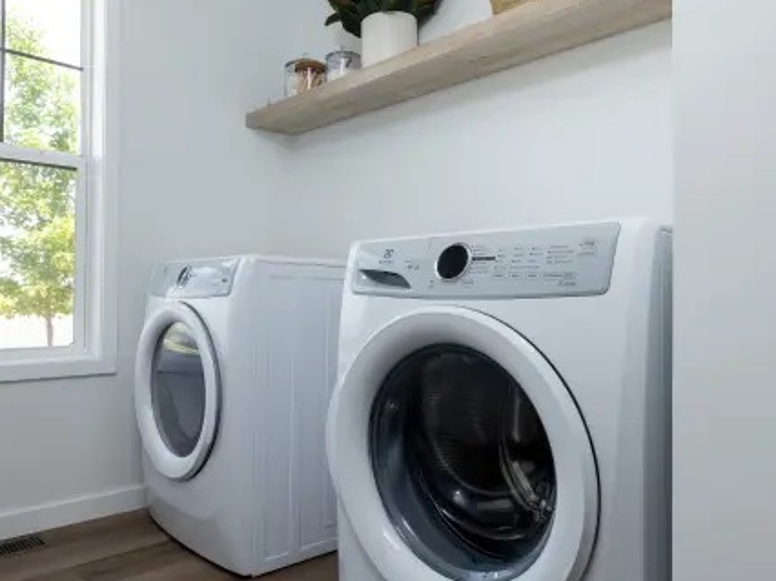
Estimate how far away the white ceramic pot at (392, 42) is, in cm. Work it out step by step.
Endpoints: (360, 39), (418, 39)
Physical span ~ 19.7 cm
Span in the image = 418 - 360 = 58 px
Focal length ~ 630 px
Depth = focal length * physical span / span in the image = 630 * 19.7 / 58 = 214.0 cm
